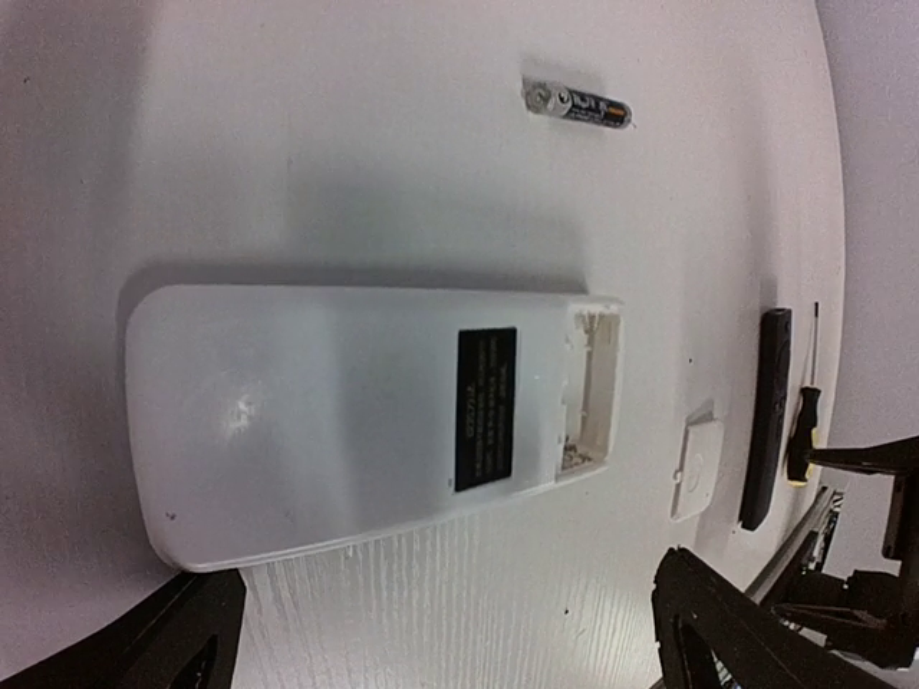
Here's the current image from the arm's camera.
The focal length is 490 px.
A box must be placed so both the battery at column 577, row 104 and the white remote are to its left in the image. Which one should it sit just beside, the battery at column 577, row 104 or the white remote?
the battery
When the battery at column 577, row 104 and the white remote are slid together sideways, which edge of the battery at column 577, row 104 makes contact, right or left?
left
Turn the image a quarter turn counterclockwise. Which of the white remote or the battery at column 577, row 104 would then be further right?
the white remote
